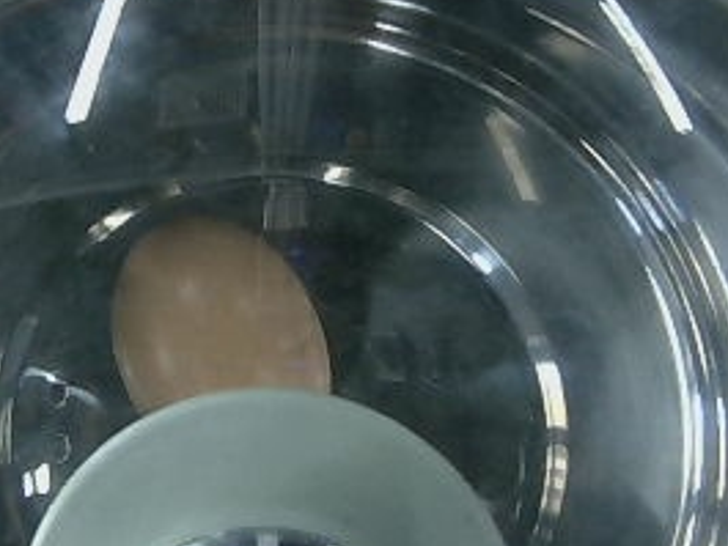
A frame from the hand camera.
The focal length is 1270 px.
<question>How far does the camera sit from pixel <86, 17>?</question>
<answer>roughly 8.8in</answer>
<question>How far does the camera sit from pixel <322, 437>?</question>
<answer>roughly 6.6in</answer>
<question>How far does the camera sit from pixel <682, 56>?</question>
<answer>roughly 8.6in</answer>
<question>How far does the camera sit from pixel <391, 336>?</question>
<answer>roughly 11.5in</answer>
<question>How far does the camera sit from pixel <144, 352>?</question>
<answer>roughly 10.5in</answer>
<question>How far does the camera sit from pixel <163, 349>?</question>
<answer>roughly 10.5in</answer>
